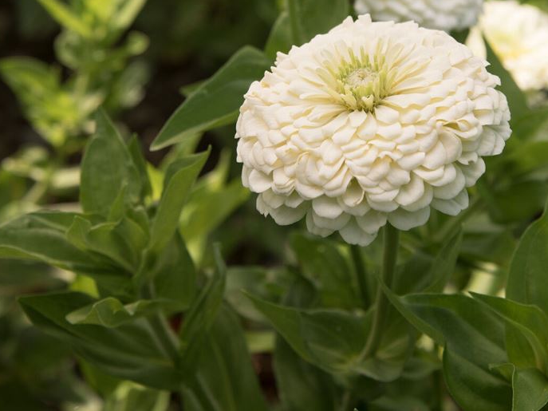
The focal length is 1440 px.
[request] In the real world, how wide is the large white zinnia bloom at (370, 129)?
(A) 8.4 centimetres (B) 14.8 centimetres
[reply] (A) 8.4 centimetres
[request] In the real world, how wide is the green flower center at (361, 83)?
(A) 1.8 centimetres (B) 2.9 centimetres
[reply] (A) 1.8 centimetres
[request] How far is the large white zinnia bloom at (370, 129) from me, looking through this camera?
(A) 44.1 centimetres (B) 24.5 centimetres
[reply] (A) 44.1 centimetres
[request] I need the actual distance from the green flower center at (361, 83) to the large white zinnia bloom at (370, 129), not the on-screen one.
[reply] 1.8 centimetres
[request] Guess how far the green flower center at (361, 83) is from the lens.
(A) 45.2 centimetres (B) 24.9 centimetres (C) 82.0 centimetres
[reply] (A) 45.2 centimetres
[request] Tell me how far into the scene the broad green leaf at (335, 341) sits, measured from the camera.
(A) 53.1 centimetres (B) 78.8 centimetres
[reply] (A) 53.1 centimetres
